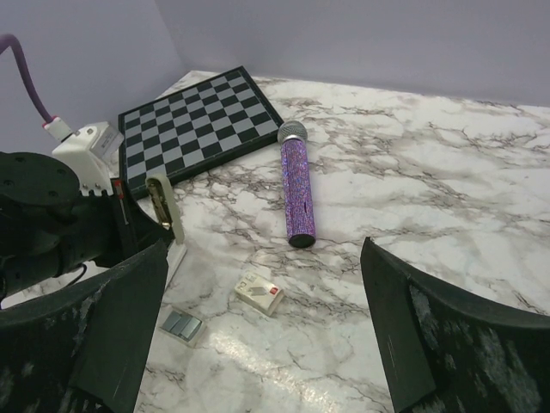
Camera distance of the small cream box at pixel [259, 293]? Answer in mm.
399
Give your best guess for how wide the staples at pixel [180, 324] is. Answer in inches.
1.2
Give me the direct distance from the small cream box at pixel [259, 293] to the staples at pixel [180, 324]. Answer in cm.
10.1
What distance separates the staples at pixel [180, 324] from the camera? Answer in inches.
15.8
